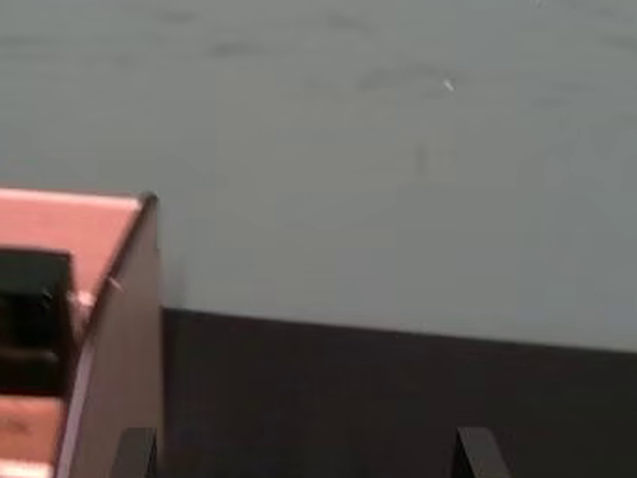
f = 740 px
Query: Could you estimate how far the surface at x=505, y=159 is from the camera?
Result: Around 42.2 cm
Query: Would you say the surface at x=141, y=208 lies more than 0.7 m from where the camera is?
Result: No
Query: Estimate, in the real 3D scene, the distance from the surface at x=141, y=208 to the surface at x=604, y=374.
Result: Around 29.9 cm
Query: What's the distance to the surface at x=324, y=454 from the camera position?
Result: Around 36.2 cm
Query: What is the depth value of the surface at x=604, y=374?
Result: Around 44.0 cm
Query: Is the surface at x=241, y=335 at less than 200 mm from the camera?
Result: No
